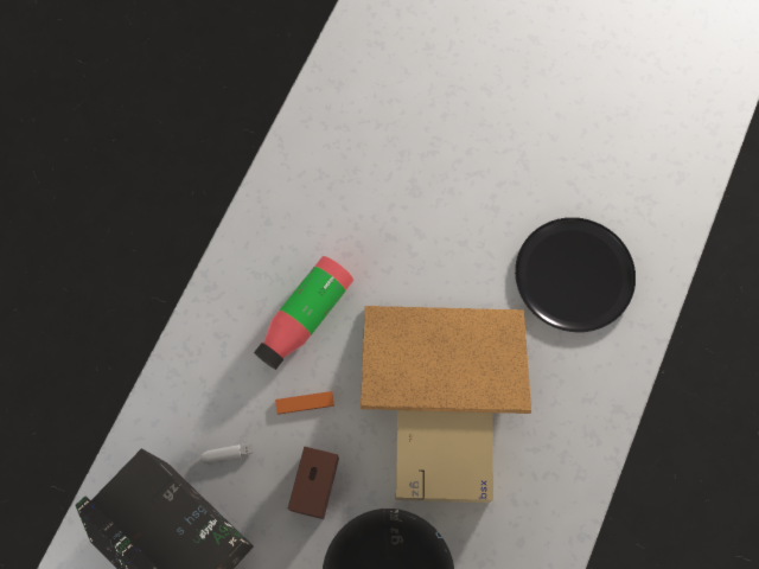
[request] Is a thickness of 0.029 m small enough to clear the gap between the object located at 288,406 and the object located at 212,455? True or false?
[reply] True.
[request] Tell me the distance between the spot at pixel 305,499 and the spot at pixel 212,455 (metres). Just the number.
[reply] 0.112
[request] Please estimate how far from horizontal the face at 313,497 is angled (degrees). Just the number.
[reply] 0
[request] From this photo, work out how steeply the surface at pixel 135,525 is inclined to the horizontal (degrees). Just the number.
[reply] 0
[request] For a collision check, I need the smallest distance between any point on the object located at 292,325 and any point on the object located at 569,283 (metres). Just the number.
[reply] 0.178
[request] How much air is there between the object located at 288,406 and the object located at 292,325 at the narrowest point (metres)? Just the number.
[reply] 0.031
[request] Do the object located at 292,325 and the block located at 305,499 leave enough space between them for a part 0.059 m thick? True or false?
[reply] True.
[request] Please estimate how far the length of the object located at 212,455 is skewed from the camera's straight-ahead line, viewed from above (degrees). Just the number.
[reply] 80
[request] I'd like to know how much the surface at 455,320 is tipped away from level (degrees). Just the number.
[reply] 19
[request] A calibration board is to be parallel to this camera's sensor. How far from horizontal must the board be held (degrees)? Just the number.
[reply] 17
